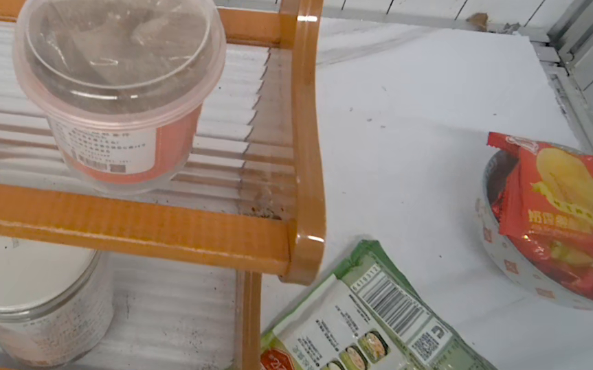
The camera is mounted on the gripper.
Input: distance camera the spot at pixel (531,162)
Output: 37.3 cm.
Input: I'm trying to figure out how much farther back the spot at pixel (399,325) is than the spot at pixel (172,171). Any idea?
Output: 16.4 cm.
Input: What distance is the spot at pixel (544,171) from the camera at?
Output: 37.8 cm.
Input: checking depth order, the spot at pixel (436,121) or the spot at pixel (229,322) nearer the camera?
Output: The spot at pixel (229,322).
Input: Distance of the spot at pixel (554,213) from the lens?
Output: 36.0 cm.
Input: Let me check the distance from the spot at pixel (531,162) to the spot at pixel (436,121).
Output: 12.4 cm.
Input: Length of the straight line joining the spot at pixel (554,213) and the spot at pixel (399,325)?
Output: 11.9 cm.
